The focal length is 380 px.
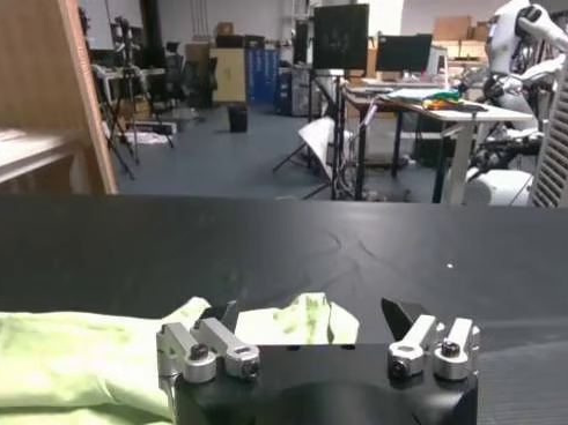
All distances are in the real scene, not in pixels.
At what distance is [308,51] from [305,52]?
0.94 inches

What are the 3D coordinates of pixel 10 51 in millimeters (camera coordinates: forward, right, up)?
(1331, -938, 554)

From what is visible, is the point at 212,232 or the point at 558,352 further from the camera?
the point at 212,232

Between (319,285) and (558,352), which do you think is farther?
(319,285)

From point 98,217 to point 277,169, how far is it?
3.009 metres

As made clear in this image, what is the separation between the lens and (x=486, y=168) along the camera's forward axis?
181.3 centimetres

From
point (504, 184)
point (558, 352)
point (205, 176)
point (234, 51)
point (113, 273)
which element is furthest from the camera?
point (234, 51)

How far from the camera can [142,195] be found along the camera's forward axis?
2.072ft

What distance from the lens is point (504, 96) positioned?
7.169 ft

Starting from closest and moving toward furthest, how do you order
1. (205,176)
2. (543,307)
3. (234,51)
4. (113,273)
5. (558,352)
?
(558,352) → (543,307) → (113,273) → (205,176) → (234,51)

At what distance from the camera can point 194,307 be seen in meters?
0.344

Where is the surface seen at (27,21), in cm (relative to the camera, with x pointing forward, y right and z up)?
(130.7, -86.6, 64.5)

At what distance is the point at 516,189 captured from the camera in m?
2.351

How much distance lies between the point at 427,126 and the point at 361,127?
2017 mm

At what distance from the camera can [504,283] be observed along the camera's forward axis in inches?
15.27

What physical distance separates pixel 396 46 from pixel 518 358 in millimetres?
3774

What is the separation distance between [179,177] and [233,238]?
301.9 cm

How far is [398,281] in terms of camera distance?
396 mm

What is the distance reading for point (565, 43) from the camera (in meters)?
2.051

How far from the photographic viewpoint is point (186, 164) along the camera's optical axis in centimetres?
374.9

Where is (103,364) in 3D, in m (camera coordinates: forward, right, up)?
(0.268, -0.127, -0.107)

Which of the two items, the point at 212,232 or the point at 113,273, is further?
the point at 212,232

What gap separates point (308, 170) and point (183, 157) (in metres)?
1.353
